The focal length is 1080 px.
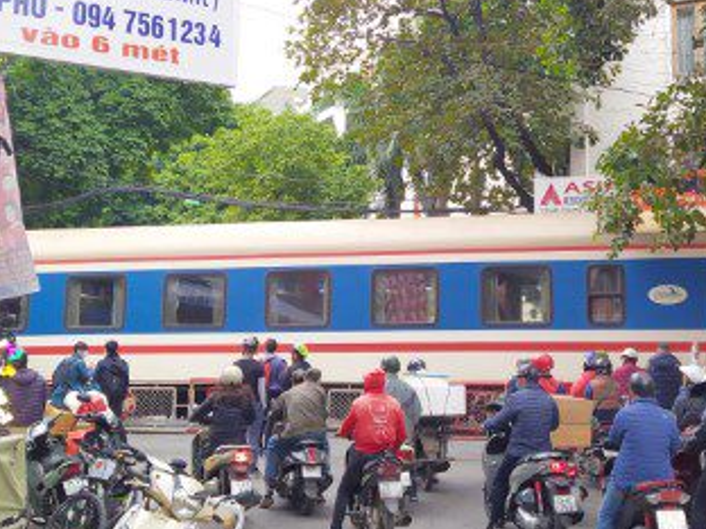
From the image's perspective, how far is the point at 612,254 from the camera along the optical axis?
15357 millimetres

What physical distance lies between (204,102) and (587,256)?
1792 centimetres

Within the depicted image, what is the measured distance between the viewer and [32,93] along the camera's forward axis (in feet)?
89.9

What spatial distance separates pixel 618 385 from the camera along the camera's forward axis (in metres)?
12.3

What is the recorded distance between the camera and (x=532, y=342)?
16538 mm

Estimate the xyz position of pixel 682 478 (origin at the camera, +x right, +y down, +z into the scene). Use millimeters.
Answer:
(2850, 1854, 9169)

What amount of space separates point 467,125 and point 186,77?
14.8 metres

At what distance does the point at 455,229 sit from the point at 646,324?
3.40 metres

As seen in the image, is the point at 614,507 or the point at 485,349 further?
the point at 485,349

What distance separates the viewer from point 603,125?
76.1 feet

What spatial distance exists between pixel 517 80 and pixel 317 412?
989cm

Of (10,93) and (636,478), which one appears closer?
(636,478)

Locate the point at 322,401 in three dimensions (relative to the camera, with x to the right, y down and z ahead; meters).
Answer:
(-0.28, 1.30, 10.41)

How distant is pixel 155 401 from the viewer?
19145 millimetres

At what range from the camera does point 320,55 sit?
65.1ft

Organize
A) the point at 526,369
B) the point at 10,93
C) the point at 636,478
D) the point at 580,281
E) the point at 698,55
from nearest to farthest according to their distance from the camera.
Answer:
the point at 636,478 < the point at 526,369 < the point at 580,281 < the point at 698,55 < the point at 10,93

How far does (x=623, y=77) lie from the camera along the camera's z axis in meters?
22.9

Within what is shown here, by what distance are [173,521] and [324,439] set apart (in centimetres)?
459

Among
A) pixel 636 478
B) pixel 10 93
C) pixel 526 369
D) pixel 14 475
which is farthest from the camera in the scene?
pixel 10 93

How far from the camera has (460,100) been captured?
18.2 metres

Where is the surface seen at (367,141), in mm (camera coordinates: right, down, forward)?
(292, -2338, 20374)

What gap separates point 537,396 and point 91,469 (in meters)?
3.62

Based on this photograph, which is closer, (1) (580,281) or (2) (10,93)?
(1) (580,281)
